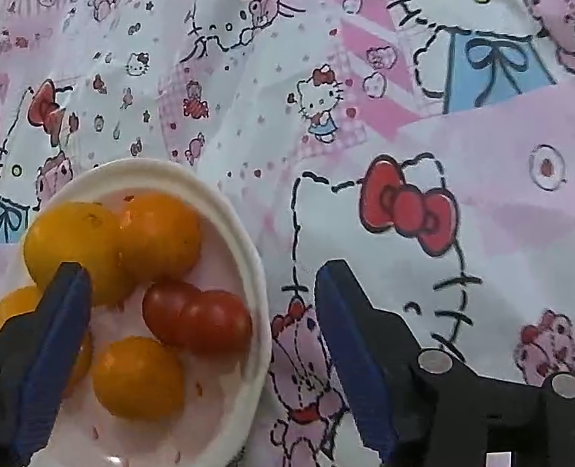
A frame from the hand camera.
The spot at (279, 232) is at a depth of 0.214m.
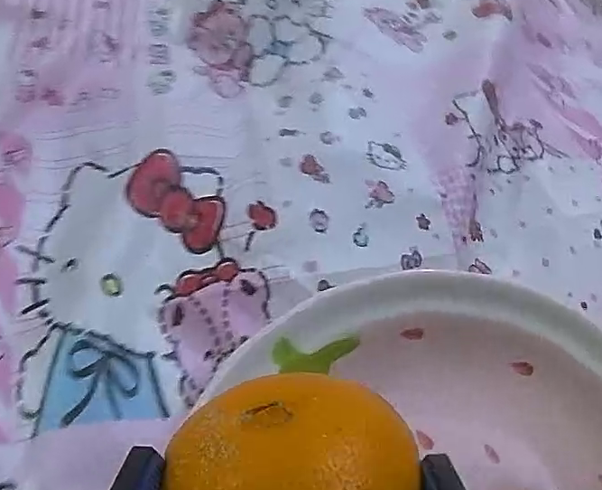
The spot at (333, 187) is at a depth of 0.237m.
